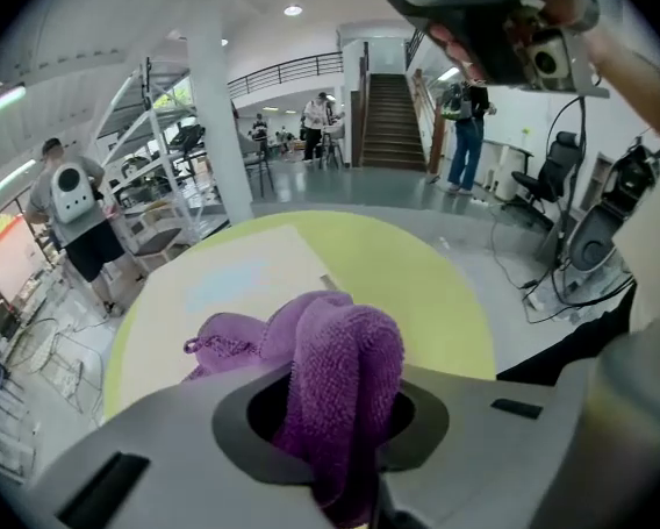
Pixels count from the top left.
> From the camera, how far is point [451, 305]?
around 21.9 cm
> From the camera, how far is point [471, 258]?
around 131.4 cm
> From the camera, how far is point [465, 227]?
around 134.2 cm
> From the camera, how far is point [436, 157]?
around 237.0 cm
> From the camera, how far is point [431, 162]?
around 244.3 cm
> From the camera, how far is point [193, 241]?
around 154.1 cm
